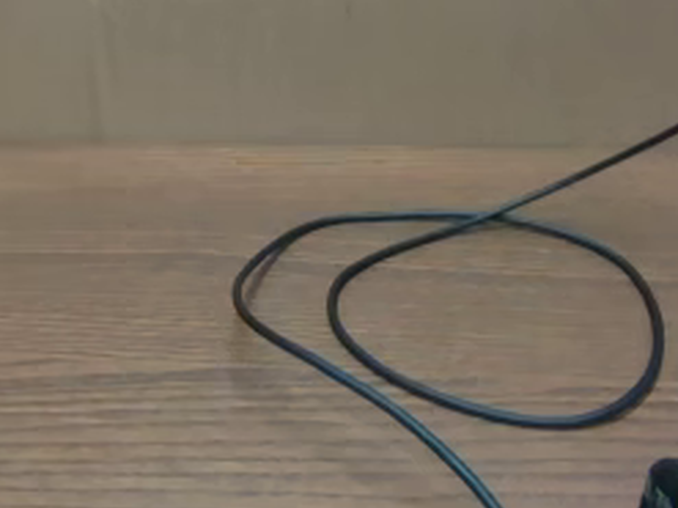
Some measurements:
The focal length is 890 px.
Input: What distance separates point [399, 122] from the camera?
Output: About 61.8 cm
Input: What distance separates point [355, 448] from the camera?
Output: About 36.9 cm
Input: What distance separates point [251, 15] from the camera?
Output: About 58.0 cm
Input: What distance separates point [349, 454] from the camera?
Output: About 36.7 cm
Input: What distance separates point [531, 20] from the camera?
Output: About 58.4 cm
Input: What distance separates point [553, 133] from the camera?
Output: About 62.1 cm
